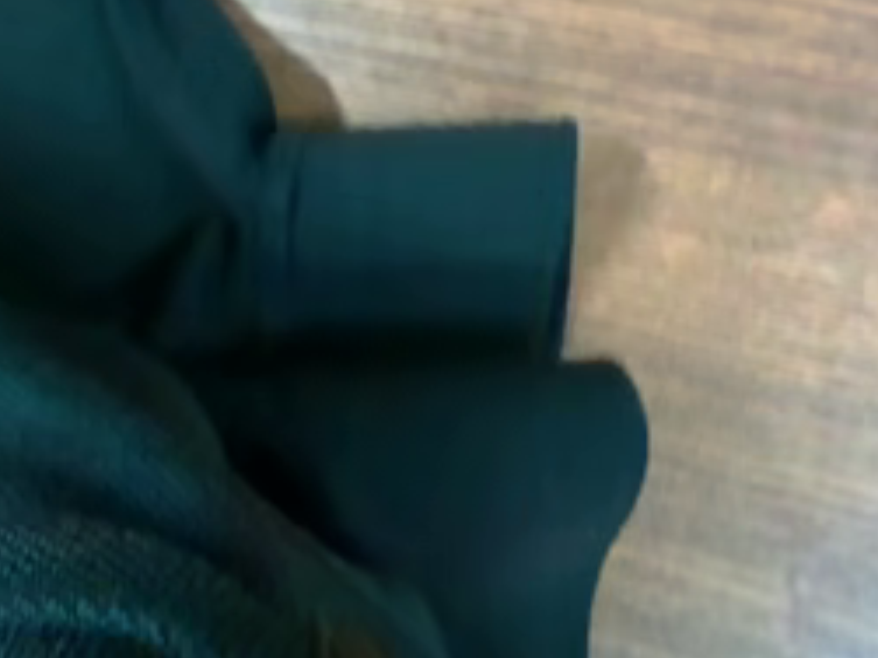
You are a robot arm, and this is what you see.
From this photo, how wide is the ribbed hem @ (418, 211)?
About 0.05 m.
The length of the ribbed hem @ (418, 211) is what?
Probably 0.07 m.
